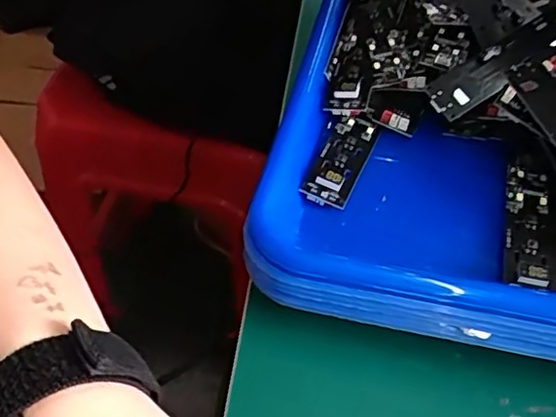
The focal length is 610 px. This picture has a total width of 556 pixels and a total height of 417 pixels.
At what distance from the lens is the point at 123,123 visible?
641 mm

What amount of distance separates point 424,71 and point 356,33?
49 millimetres

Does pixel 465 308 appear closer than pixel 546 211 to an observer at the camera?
Yes

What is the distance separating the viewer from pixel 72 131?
2.196 feet

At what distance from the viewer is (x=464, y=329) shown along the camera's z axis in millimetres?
257

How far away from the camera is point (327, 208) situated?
0.303m

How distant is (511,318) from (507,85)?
11.8cm

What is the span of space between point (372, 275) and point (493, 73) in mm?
132

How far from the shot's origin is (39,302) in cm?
22.1

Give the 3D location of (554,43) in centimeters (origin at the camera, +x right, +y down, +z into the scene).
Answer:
(14.3, -8.6, 31.8)

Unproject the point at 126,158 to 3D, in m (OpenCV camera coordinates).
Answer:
(-0.167, -0.055, 0.675)

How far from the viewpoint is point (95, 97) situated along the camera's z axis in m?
0.631

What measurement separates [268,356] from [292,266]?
53 millimetres

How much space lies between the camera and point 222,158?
0.645m

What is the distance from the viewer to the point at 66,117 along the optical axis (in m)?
0.660

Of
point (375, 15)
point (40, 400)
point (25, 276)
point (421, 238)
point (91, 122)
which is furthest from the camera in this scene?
point (91, 122)

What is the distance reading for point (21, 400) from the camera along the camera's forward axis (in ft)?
0.632

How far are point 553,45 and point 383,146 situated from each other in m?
0.101

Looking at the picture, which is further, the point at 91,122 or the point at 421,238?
the point at 91,122

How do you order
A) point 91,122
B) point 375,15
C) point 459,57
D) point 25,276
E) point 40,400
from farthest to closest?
point 91,122, point 375,15, point 459,57, point 25,276, point 40,400

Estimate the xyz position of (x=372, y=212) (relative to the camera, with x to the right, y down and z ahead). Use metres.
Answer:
(0.047, 0.002, 0.305)

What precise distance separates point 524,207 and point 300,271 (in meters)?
0.121
